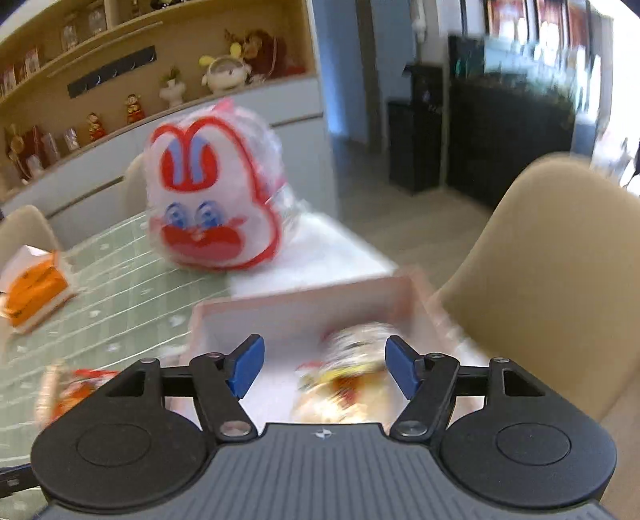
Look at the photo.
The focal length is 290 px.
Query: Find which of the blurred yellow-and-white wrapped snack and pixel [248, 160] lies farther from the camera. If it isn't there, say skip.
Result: It's pixel [248, 160].
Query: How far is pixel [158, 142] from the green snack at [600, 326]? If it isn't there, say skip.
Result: skip
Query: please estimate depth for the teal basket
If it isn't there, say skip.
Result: skip
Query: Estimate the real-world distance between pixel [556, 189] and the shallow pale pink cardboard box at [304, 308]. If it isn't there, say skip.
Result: My estimate is 46.0cm.
